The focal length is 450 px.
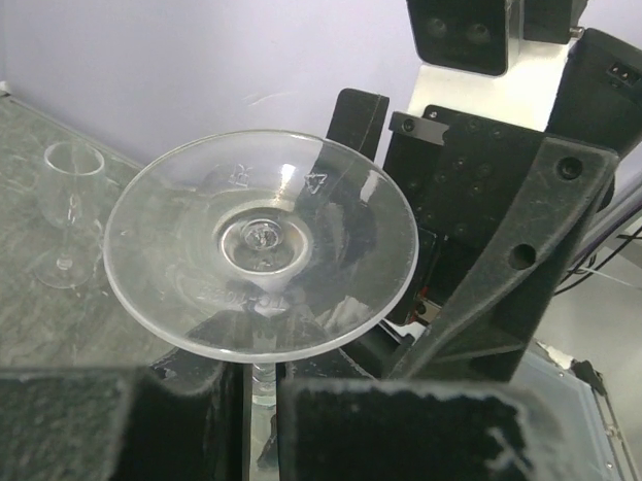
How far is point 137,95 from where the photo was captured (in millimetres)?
740

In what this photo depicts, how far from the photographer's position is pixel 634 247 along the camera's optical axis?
0.706 metres

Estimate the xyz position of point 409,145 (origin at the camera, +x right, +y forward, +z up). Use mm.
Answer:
(39, 202, 42)

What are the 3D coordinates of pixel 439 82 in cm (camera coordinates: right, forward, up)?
(5.0, 19.4, 6.8)

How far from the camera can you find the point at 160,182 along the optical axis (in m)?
0.108

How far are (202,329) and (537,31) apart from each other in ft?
0.527

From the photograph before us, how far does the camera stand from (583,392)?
2.758ft

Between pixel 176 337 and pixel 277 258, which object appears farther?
pixel 277 258

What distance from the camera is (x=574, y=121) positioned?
201mm

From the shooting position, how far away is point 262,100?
701mm

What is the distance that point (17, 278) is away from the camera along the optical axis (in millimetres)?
514

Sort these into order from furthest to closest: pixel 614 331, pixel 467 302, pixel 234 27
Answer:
pixel 614 331 → pixel 234 27 → pixel 467 302

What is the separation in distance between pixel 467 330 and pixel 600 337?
93.3cm

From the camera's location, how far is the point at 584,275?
2.430ft

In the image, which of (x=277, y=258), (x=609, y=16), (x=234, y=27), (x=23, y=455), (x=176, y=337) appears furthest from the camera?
(x=234, y=27)

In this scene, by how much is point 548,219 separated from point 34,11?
33.74 inches

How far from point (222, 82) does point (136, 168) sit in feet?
0.710

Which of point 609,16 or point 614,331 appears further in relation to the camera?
point 614,331

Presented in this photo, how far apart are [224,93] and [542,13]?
616 mm

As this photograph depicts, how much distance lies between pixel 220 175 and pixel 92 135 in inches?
32.30

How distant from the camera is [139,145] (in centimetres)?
79.4

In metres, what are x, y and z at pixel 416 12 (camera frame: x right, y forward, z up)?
(0.036, 0.173, 0.087)
